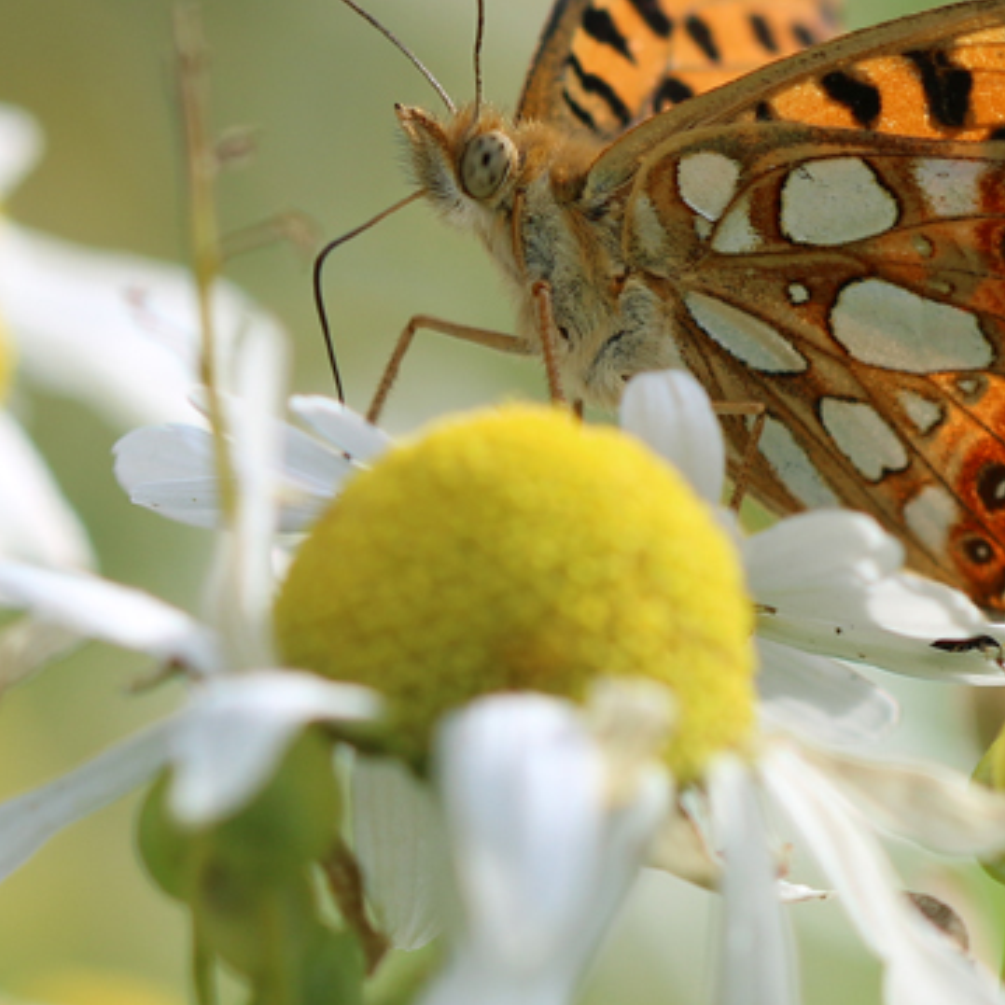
max dimension of the yellow flower disc at (524,580): 0.012 meters
